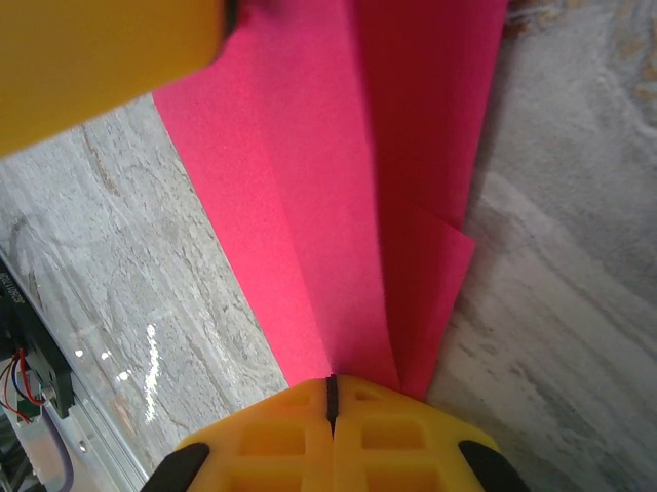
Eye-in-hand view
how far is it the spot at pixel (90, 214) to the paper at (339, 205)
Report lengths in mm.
143
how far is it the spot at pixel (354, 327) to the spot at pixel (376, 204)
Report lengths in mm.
28
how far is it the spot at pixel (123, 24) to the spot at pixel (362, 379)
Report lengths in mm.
75
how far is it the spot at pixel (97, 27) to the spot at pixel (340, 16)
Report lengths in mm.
39
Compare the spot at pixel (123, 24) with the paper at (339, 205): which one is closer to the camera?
spot at pixel (123, 24)
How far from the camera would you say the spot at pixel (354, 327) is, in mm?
85
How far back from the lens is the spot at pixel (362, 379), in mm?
87
